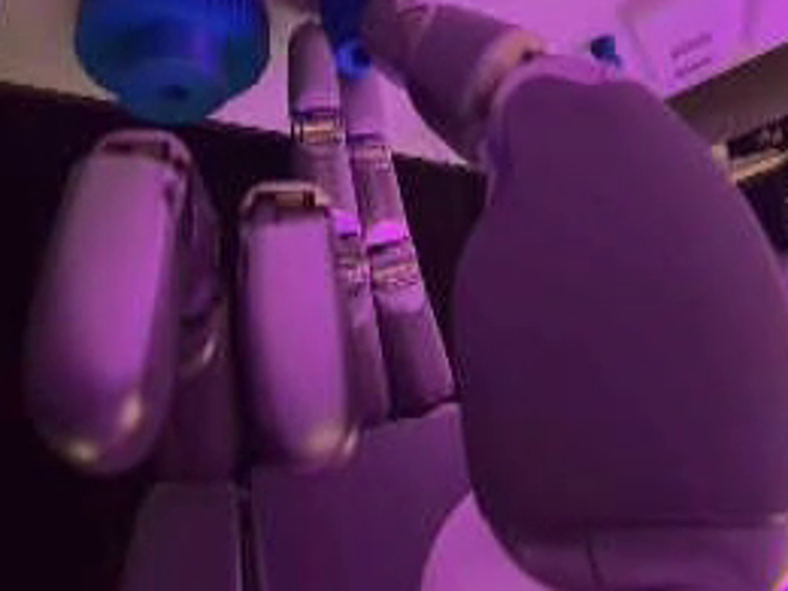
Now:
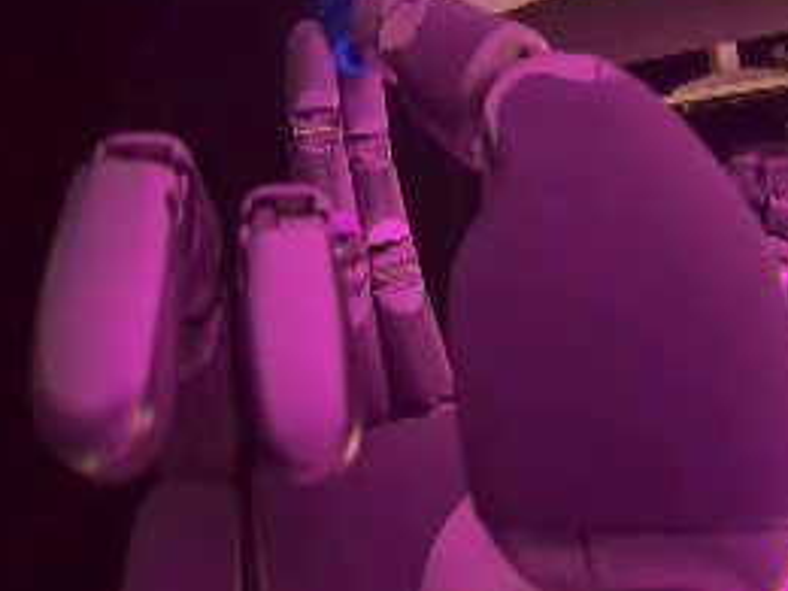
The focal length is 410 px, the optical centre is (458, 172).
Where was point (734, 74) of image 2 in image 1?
[727, 167]
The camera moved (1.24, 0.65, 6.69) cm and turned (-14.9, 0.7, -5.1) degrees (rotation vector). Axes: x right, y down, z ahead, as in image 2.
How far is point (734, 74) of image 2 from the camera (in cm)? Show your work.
In image 1: (727, 167)
Lens distortion: too large to triangulate
Estimated depth ≈ 123.3 cm
